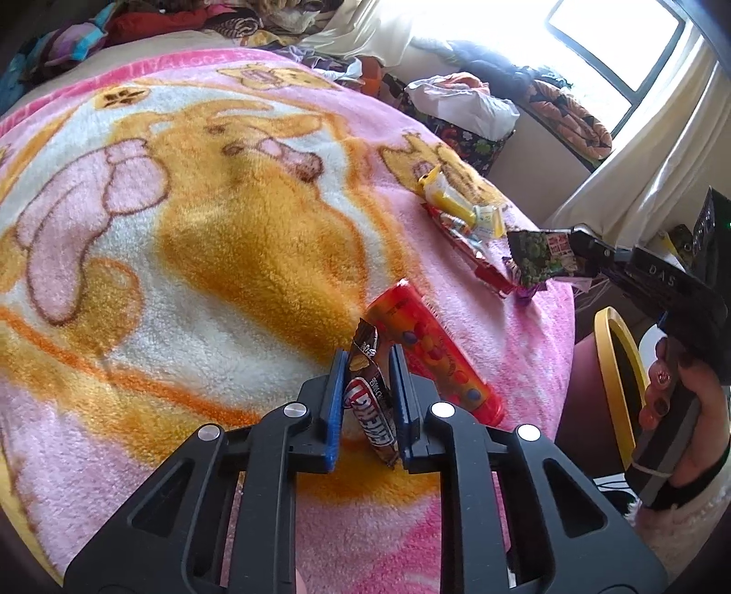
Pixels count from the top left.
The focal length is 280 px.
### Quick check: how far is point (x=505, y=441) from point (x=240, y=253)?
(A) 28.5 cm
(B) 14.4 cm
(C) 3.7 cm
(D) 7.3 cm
B

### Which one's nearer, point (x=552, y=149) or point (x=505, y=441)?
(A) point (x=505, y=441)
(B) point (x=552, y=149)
A

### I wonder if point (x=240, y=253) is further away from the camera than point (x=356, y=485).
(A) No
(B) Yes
B

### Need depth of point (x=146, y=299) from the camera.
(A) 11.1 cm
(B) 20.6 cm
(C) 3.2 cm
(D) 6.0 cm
A

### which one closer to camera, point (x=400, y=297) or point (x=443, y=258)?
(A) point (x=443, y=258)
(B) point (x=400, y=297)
B

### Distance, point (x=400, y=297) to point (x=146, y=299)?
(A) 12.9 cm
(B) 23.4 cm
A

